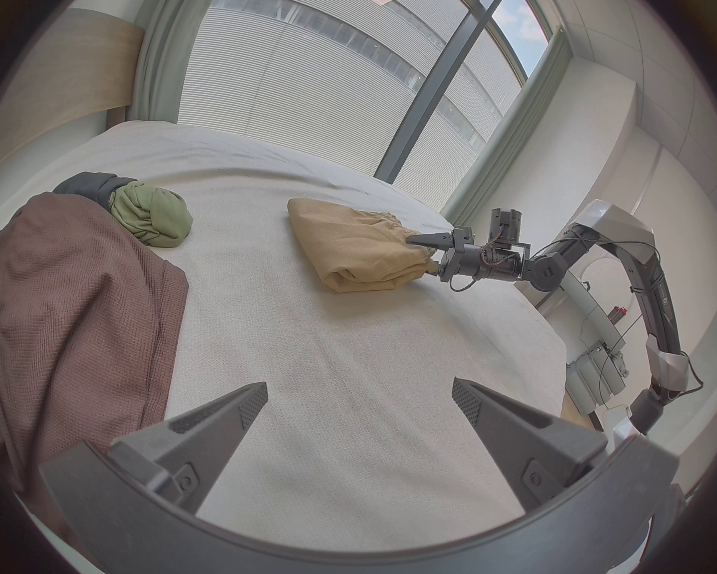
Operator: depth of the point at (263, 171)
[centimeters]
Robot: 43 centimetres
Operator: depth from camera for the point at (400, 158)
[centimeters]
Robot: 123 centimetres
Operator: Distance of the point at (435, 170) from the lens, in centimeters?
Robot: 141 centimetres
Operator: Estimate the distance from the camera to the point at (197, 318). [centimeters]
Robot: 16 centimetres
